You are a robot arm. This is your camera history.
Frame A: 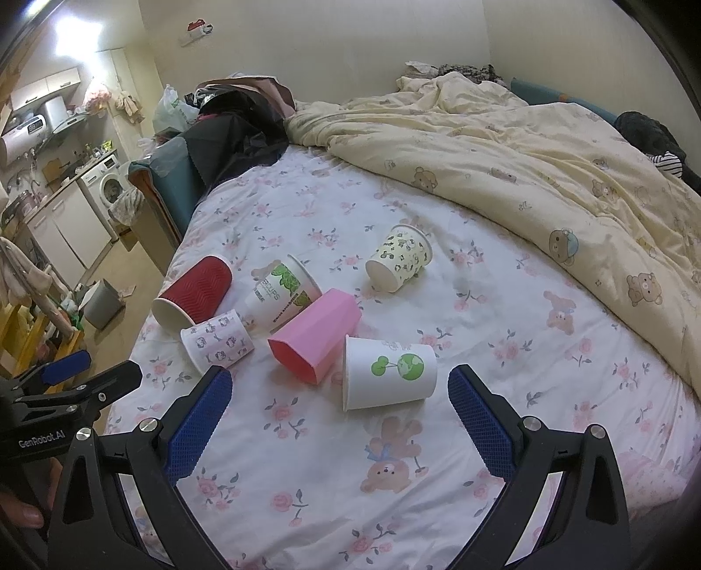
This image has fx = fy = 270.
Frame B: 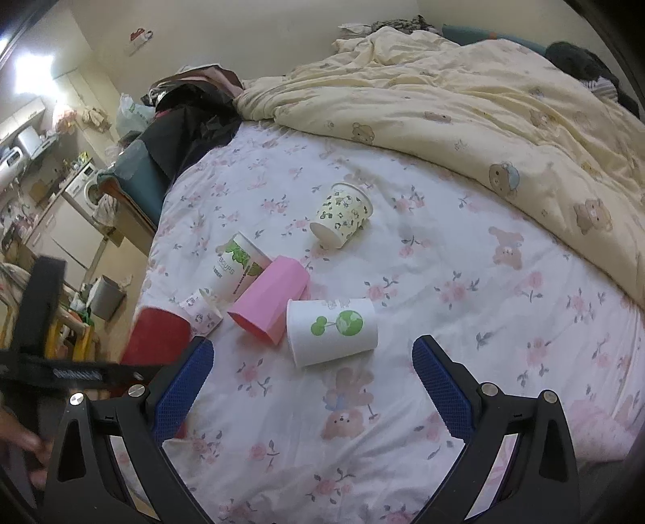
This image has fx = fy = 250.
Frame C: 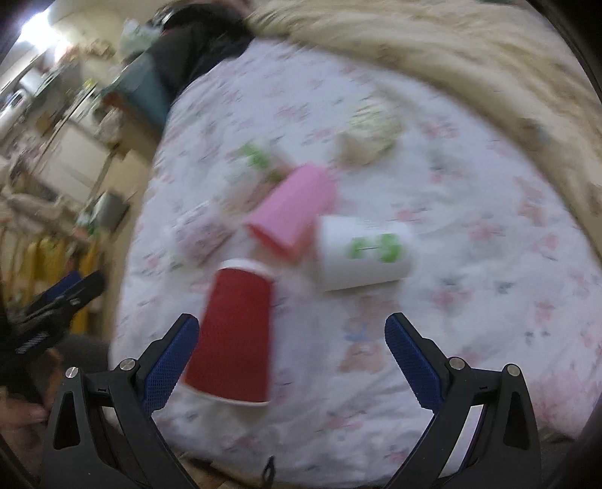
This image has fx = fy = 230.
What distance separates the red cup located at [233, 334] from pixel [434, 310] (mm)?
about 187 millimeters
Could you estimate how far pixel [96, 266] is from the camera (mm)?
about 1175 millimeters
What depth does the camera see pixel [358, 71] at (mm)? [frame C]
about 343 millimeters
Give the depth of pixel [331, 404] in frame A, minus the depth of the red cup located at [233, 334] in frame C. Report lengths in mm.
77 millimeters
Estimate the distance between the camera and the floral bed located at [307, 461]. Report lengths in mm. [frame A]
about 218 millimeters
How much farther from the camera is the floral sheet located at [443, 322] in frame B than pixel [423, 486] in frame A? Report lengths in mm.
55 millimeters
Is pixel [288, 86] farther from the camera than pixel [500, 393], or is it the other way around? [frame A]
pixel [288, 86]
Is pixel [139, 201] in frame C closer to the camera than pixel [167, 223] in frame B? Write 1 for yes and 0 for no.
0
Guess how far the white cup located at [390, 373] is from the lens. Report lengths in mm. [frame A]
about 213 millimeters
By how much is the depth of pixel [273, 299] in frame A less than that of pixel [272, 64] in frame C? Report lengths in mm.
134 millimeters
